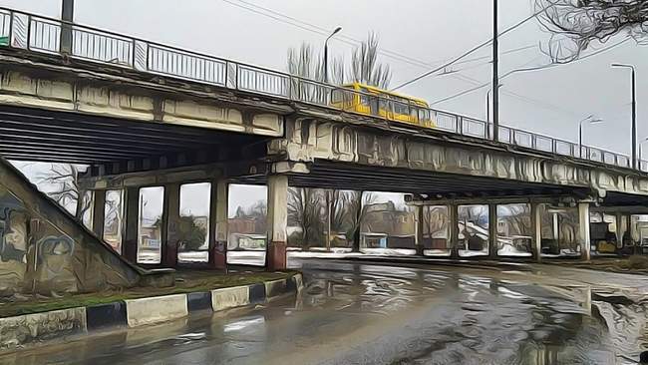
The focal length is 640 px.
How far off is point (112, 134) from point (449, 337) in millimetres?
15336

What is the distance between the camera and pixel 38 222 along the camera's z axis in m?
13.7

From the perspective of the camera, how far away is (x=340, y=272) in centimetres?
3006

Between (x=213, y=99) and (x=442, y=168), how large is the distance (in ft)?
44.6

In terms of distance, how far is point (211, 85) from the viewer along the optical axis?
20609 mm

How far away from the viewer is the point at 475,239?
7044cm

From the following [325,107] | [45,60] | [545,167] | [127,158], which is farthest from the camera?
[545,167]

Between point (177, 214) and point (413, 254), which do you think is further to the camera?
point (413, 254)

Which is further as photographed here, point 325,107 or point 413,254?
point 413,254

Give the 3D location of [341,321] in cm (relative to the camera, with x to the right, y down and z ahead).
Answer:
(37, 295, 1359)

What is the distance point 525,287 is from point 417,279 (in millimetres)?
4565

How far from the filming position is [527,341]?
11141 millimetres

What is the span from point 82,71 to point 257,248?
49.5 metres

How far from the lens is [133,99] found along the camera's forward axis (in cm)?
1895

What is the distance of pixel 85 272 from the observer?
14789mm

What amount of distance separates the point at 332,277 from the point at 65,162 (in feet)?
50.3

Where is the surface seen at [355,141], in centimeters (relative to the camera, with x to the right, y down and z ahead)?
(127, -168, 2600)

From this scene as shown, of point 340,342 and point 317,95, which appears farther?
point 317,95

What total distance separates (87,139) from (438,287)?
45.6 feet

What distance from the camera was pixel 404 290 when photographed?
21.1 m

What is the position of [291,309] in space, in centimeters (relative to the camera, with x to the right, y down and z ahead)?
(-80, 312, 1575)

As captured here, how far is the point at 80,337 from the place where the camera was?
38.2ft

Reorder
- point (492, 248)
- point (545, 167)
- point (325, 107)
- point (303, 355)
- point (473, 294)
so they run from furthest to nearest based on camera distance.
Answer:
point (492, 248) > point (545, 167) > point (325, 107) > point (473, 294) > point (303, 355)
